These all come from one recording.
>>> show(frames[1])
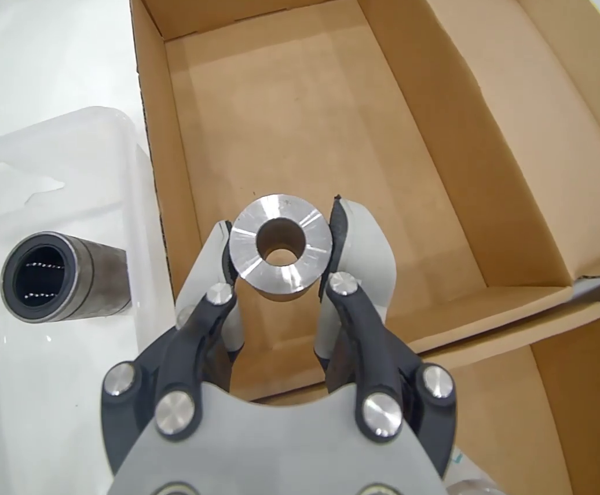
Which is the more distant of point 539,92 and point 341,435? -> Point 539,92.
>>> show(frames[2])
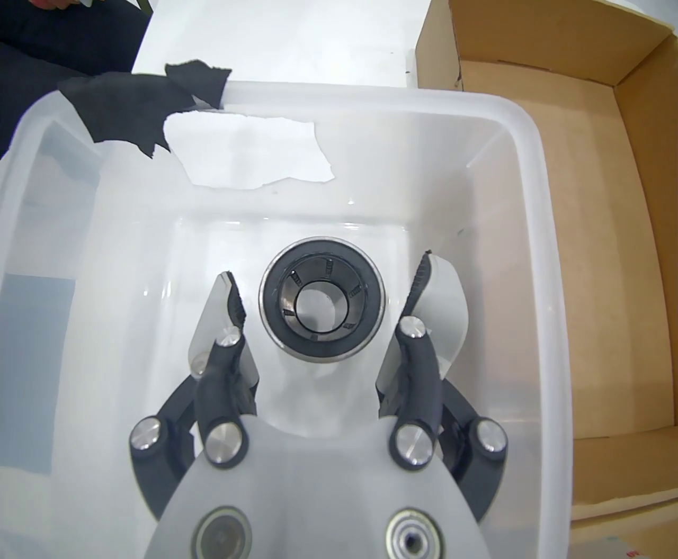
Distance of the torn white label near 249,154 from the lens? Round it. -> 12 cm.
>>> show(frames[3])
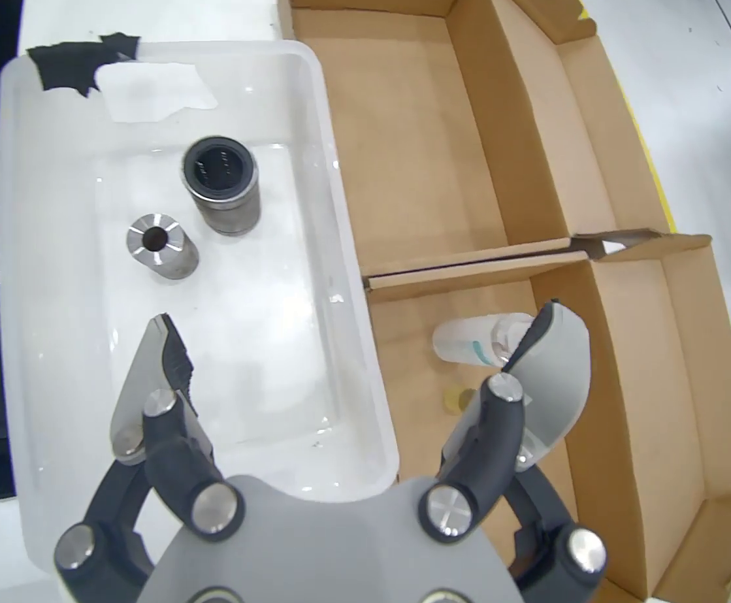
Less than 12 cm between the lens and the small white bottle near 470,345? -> No.
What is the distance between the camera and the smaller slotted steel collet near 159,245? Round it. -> 21 cm.
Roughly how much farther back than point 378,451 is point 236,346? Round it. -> 6 cm.
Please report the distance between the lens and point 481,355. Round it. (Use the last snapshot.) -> 23 cm.
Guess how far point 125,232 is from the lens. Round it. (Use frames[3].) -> 24 cm.
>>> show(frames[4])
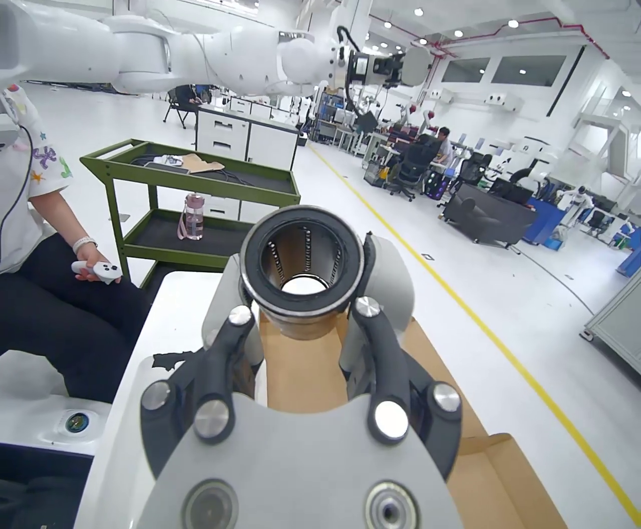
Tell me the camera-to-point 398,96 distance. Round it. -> 563 cm.
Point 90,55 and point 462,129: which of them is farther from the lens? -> Point 462,129.
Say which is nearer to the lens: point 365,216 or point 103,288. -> Point 103,288.
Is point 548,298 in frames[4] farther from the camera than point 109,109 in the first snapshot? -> Yes.
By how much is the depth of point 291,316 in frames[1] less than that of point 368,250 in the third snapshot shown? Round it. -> 9 cm.
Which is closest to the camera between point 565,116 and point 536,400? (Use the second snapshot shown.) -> Point 536,400.
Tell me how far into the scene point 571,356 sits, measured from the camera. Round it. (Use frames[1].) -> 17 cm.
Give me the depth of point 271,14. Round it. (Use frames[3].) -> 30 cm.
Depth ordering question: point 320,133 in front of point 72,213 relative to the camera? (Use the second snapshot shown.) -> Yes.
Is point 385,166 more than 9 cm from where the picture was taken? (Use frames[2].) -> Yes.
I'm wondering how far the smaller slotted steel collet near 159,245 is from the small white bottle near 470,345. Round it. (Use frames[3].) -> 24 cm.
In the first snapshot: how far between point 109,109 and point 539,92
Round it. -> 29 cm.
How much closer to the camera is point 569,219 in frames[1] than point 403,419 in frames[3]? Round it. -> 13 cm.
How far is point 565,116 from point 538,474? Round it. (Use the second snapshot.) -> 27 cm.
